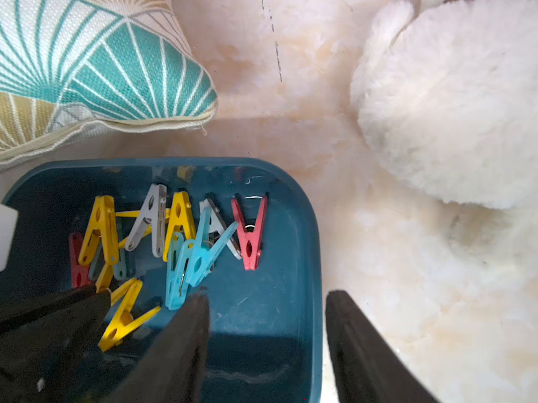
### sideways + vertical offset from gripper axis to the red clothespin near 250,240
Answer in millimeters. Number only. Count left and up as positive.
[+13, -63]

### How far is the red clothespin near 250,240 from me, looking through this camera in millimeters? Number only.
219

